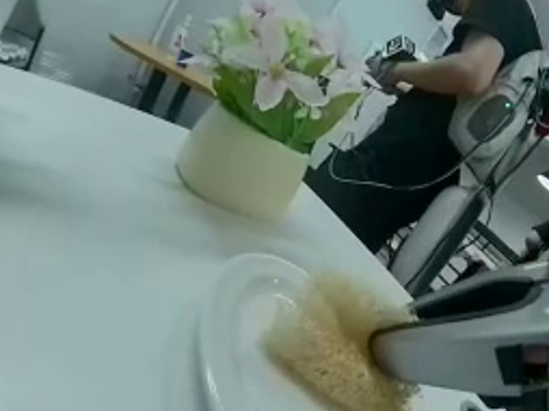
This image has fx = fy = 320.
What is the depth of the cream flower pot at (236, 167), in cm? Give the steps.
Real size ~ 11.3 cm
Edge pixels: (189, 137), (291, 199)
Apparent size = sqrt((291 - 189)**2 + (199 - 137)**2) = 119 px
Distance = focal length * real size / apparent size = 320 * 11.3 / 119 = 30.4 cm
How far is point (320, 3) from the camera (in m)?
2.059
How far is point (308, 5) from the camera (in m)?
2.038
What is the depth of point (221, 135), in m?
0.266
